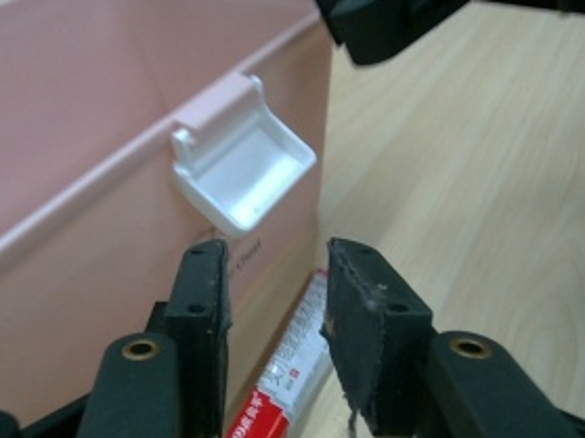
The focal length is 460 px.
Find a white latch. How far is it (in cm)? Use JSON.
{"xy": [242, 164], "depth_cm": 15.1}
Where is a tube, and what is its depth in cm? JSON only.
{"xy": [298, 367], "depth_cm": 19.7}
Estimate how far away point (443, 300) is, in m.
0.236
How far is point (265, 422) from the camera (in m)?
0.179
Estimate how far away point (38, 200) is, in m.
0.289
